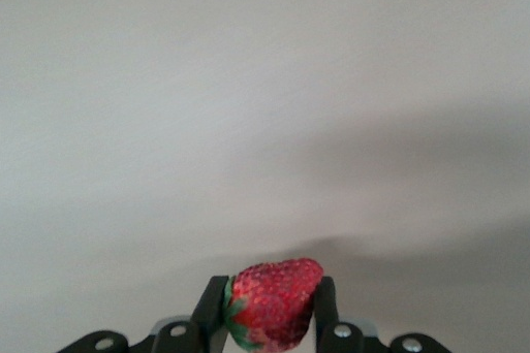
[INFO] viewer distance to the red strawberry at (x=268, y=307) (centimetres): 13
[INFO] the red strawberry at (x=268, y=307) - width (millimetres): 29
